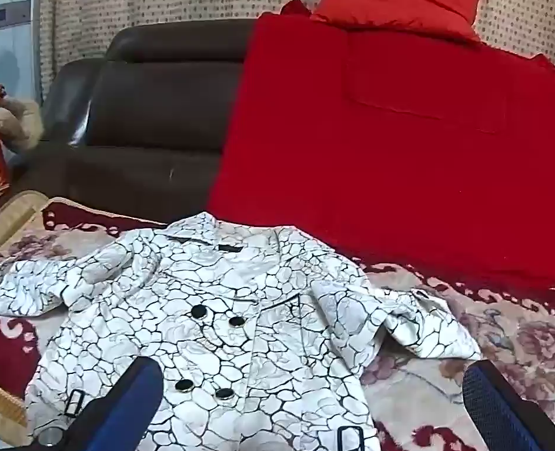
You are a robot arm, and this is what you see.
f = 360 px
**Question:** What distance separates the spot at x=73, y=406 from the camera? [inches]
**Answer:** Around 14.1 in

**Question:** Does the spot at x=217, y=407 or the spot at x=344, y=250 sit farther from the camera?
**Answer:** The spot at x=344, y=250

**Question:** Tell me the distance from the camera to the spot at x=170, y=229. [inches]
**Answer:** Around 26.5 in

